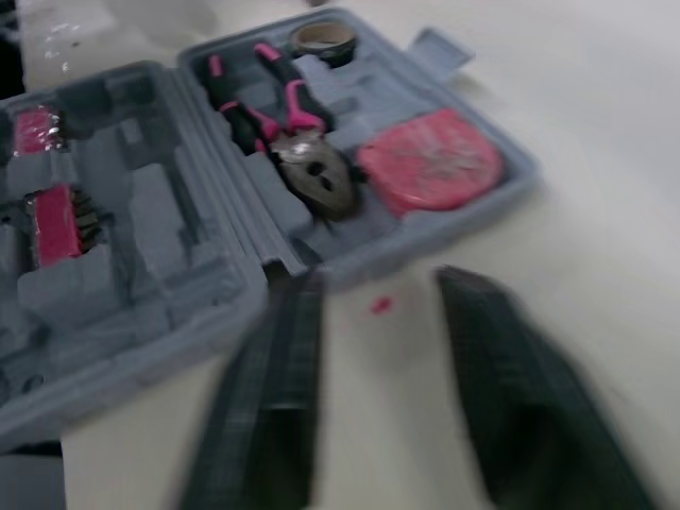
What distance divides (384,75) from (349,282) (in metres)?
0.145

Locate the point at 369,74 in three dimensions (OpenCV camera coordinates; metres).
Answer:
(0.016, -0.108, 0.243)

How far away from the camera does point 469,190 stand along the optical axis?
167mm

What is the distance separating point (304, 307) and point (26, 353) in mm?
140

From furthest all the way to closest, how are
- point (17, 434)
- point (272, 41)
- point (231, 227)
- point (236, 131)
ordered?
point (272, 41)
point (236, 131)
point (231, 227)
point (17, 434)

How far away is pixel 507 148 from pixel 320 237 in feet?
0.314

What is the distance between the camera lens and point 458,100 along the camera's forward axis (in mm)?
210

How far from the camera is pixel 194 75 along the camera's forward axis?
0.239 metres

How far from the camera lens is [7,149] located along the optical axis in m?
0.221

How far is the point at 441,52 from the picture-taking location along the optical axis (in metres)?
0.230

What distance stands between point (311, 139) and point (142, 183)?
80 millimetres

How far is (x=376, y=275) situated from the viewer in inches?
6.63

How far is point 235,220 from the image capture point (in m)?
0.167

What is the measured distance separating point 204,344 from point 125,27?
1.032ft

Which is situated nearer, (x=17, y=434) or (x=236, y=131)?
(x=17, y=434)

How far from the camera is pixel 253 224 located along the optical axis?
166 mm

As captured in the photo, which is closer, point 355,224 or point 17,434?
point 17,434

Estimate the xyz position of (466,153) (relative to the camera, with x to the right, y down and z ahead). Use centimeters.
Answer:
(5.4, -4.5, 18.0)

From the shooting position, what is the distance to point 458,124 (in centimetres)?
19.2

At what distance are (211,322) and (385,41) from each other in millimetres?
195

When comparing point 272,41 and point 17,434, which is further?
point 272,41

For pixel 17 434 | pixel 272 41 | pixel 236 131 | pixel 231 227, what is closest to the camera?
pixel 17 434

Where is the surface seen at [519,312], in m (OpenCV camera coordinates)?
(0.031, 0.010, 0.074)
